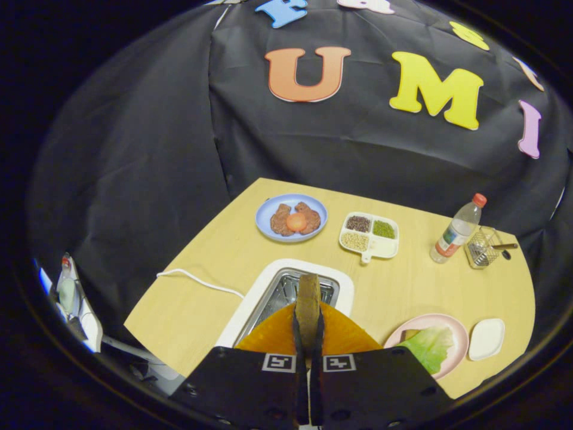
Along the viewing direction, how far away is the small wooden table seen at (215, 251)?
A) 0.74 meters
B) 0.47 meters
B
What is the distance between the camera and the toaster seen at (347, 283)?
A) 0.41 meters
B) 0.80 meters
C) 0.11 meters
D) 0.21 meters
D
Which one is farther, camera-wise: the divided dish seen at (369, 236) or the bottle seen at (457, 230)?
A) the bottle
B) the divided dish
B
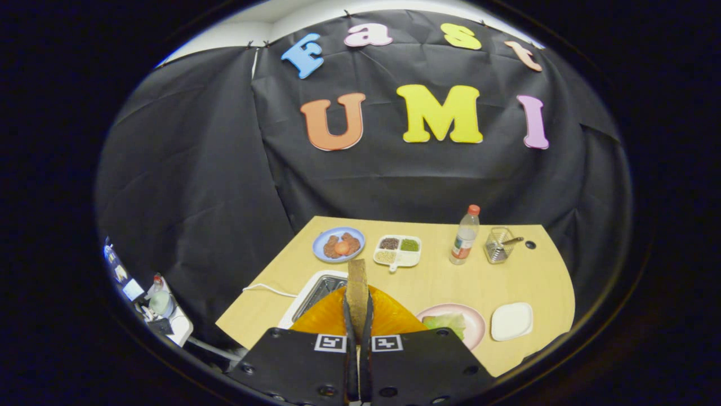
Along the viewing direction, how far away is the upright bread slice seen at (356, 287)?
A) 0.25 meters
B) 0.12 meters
B
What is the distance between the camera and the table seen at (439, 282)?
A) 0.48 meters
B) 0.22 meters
A
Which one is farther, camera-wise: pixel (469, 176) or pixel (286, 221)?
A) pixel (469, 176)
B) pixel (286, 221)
B
